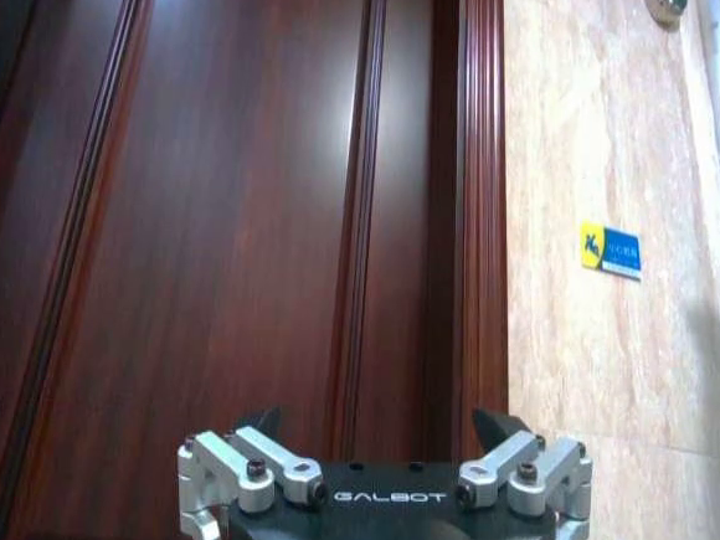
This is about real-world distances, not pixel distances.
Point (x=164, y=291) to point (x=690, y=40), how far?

~1.078m

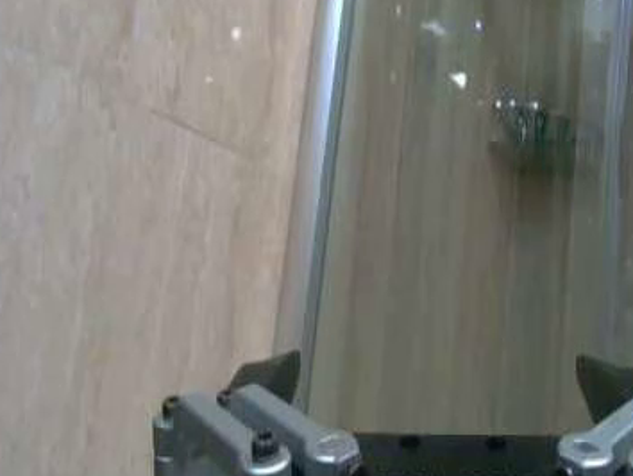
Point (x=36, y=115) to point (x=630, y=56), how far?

~0.552m

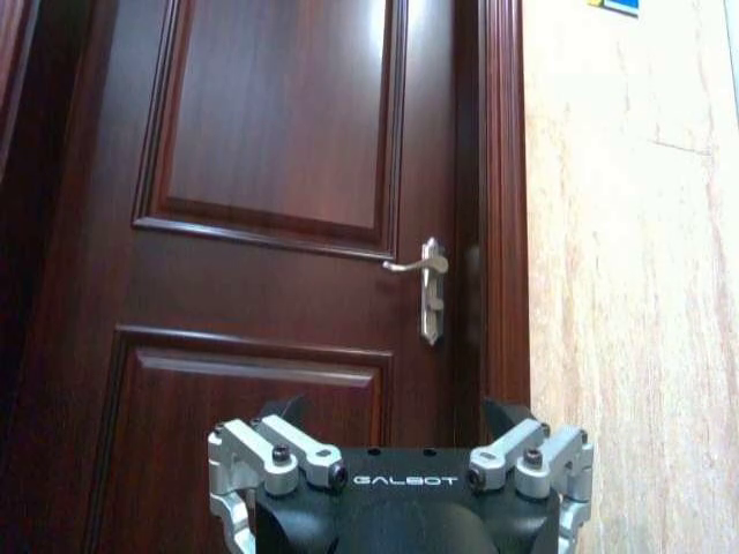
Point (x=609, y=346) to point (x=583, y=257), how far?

~0.113m

